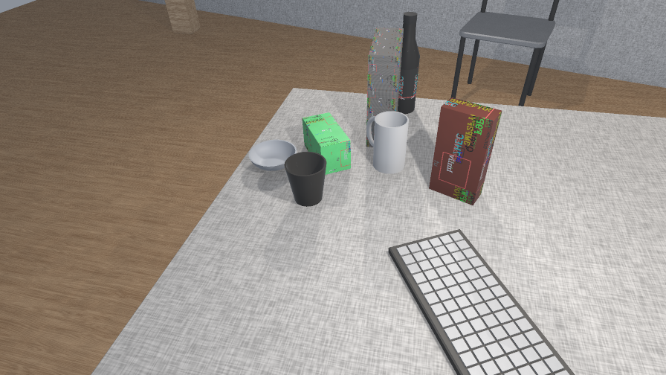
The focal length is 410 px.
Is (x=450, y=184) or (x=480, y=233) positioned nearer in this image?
(x=480, y=233)

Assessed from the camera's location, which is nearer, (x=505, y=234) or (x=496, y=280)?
(x=496, y=280)

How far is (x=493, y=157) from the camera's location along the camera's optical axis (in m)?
0.874

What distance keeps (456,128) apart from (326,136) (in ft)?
0.843

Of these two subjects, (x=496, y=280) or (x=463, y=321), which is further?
(x=496, y=280)

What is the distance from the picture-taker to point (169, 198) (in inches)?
76.09

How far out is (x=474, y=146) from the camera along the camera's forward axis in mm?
691

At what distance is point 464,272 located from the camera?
618 millimetres

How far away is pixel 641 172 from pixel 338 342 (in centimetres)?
70.0

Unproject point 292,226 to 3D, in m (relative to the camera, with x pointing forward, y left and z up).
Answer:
(0.730, 0.072, -0.069)

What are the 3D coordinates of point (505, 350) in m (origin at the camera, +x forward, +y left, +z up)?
(0.521, -0.217, -0.205)

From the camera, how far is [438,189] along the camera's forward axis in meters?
0.786

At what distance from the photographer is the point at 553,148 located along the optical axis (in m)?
0.893

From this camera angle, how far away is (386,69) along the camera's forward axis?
0.800m

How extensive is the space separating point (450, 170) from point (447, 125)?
9.0 centimetres

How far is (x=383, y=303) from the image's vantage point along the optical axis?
600 mm

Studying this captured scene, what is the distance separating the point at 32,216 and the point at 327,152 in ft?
5.624
